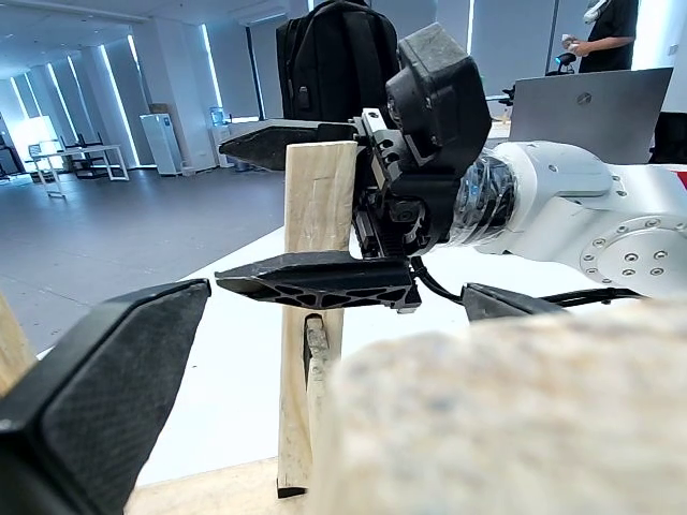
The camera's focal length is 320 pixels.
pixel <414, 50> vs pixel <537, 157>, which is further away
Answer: Pixel <537, 157>.
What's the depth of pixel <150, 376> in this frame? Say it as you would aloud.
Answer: Seven centimetres.
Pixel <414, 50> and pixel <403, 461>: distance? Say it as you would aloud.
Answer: Thirteen centimetres.
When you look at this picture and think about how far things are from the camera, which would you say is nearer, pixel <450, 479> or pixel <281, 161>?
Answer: Pixel <450, 479>.
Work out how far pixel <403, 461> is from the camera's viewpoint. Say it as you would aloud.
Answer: Six centimetres.
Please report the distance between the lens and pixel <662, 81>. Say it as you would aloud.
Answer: Seventy-seven centimetres.
